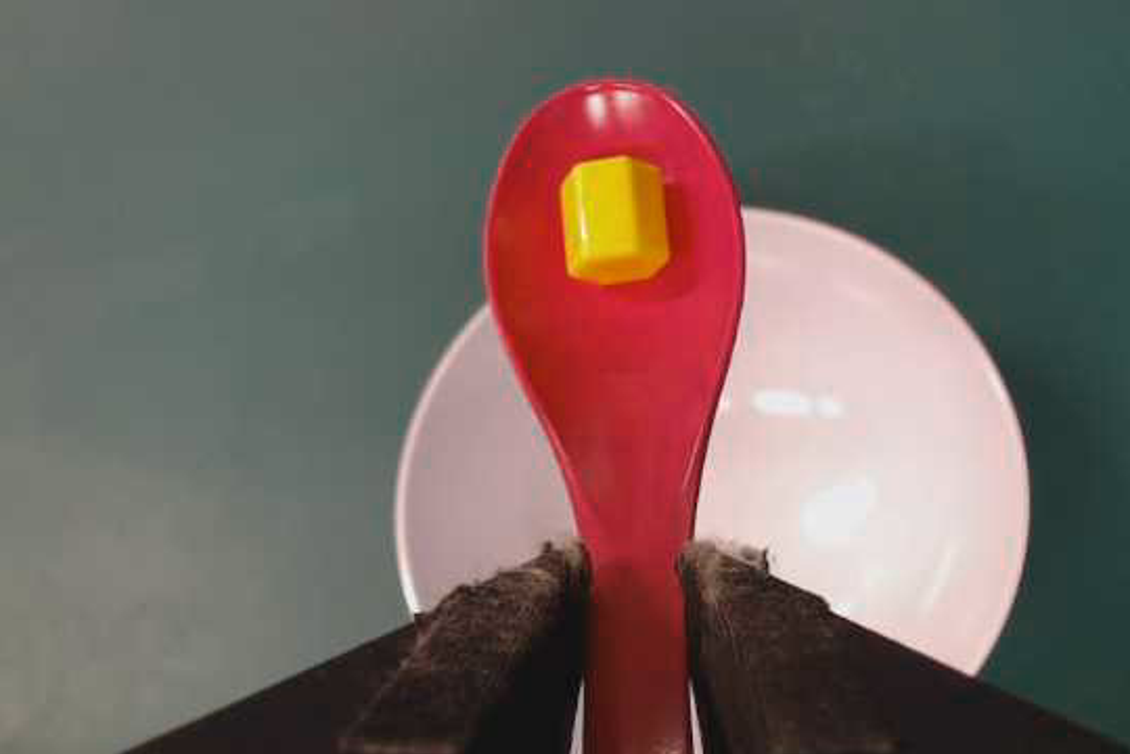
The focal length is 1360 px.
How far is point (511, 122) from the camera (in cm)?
43.4
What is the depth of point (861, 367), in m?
0.368
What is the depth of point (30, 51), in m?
0.458
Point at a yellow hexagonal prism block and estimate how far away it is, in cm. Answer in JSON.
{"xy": [618, 220], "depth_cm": 15.3}
